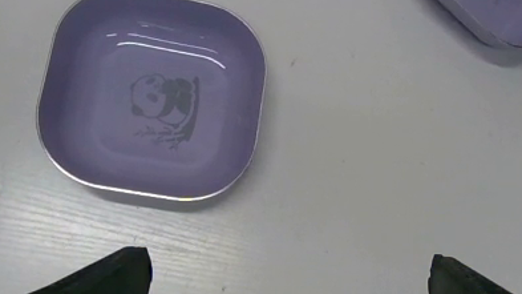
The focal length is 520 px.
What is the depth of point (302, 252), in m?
0.39
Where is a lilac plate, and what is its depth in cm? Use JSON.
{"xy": [152, 101], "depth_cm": 37.7}
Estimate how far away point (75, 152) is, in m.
0.35
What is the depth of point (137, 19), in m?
0.37
